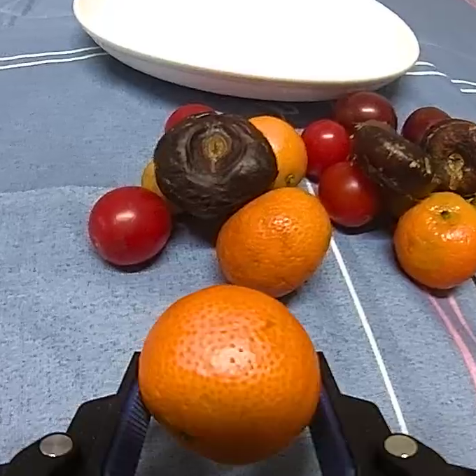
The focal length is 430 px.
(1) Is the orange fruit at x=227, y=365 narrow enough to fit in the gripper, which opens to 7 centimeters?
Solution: Yes
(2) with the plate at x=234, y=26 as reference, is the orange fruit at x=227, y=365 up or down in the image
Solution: Down
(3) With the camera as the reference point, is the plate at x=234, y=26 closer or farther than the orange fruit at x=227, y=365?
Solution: Farther
